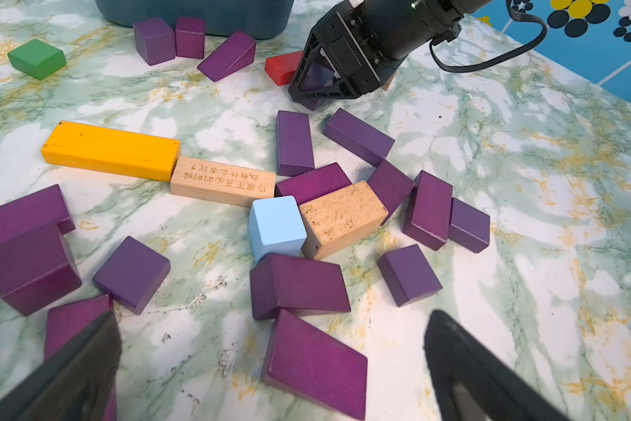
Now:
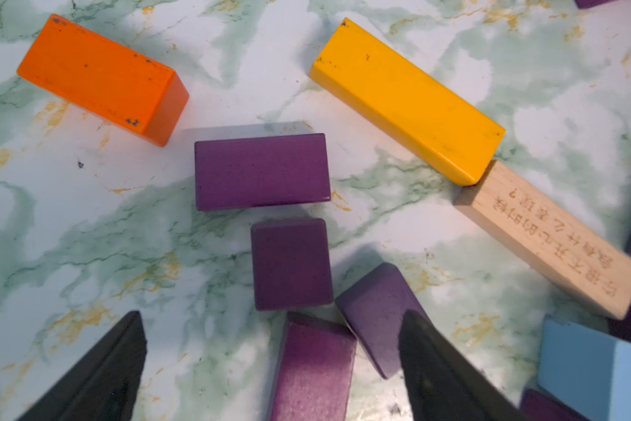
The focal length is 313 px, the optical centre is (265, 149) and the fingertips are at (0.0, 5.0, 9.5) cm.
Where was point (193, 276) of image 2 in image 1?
out of view
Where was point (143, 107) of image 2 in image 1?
out of view
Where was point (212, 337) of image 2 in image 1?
out of view
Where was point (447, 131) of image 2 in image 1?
[144, 152]
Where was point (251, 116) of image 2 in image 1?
[0, 202]
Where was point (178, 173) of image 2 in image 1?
out of view
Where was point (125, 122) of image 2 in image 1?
out of view
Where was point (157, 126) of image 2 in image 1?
out of view
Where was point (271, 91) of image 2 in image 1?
[16, 182]
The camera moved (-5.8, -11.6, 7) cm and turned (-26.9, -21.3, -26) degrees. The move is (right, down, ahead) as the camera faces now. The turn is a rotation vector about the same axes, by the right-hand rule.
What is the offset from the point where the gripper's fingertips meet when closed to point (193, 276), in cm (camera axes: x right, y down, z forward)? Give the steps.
Same point in image 1: out of view, so can't triangulate
Estimated depth ≈ 14.4 cm
Right of the camera ≈ -3.4 cm
Down from the camera ≈ 5.5 cm
From the fingertips = (right, down, depth) - fingertips = (-3.4, 5.5, 14.4) - (0.0, 5.0, 9.5) = (-3.4, 0.5, 4.9) cm
If I closed now, would that point be between the fingertips? no
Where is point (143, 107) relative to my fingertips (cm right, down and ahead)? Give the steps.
Same point in image 1: out of view, so can't triangulate
Estimated depth ≈ 12.7 cm
Right of the camera = (x - centre x) × depth / focal length = (143 - 265) × 12.7 / 313 = -5.0 cm
Down from the camera = (y - centre y) × depth / focal length = (107 - 149) × 12.7 / 313 = -1.7 cm
From the fingertips = (right, down, depth) - fingertips = (-5.0, -1.7, 12.7) - (0.0, 5.0, 9.5) = (-5.0, -6.7, 3.2) cm
If I closed now, would that point be between the fingertips? no
